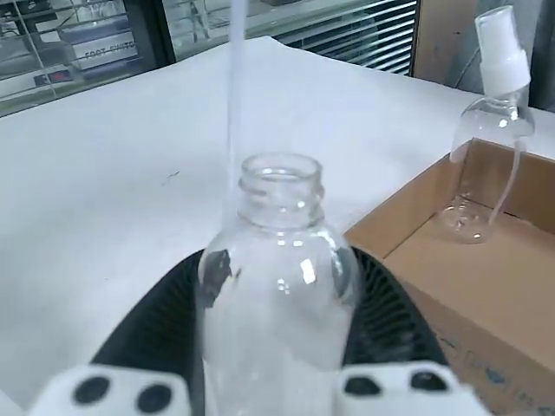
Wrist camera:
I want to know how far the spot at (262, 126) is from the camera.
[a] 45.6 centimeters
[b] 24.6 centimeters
a
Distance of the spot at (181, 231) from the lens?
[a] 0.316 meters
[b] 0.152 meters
a
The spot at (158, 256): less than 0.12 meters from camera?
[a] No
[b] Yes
a
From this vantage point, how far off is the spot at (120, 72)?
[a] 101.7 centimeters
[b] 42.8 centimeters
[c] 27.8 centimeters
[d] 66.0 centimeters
d
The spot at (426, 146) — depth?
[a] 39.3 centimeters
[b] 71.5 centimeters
a
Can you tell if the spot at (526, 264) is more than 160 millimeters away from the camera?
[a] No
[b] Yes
b
